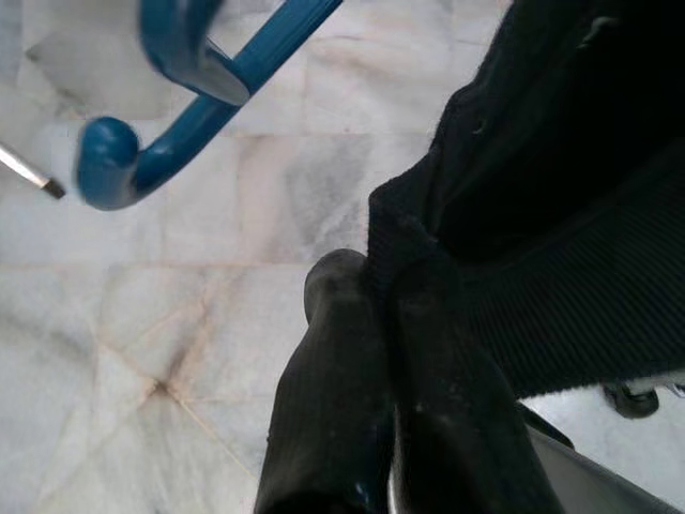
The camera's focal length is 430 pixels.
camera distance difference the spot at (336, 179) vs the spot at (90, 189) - 27.8 in
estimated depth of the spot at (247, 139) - 31.6 in
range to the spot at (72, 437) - 28.7 in
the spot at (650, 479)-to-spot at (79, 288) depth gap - 4.3 in
